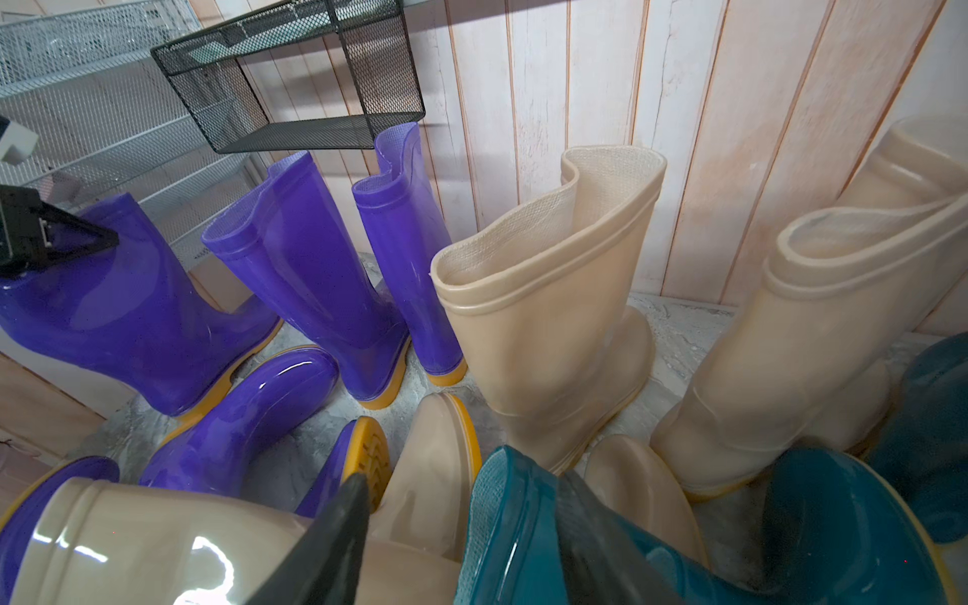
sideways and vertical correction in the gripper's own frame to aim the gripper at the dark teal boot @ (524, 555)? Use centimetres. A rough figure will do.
3 cm to the right / 8 cm down
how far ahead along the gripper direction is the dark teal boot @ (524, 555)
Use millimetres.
Roughly 26 mm
